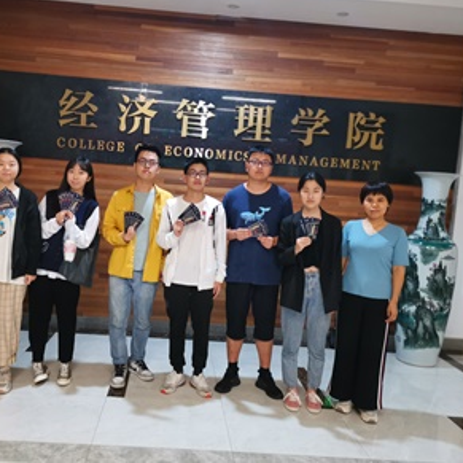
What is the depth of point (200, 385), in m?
3.532
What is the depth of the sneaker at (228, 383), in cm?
365.5
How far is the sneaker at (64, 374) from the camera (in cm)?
362.7
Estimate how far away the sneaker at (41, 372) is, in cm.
361.4
